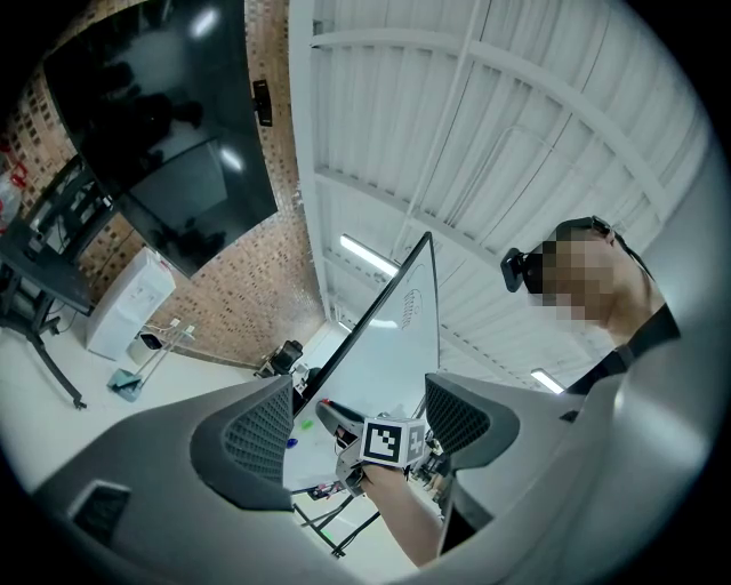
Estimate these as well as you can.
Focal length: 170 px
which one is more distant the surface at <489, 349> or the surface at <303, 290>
surface at <303, 290>
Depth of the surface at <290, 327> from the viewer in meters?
3.77
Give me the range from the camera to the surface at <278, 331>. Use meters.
3.42
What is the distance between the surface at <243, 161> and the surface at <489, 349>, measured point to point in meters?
3.89
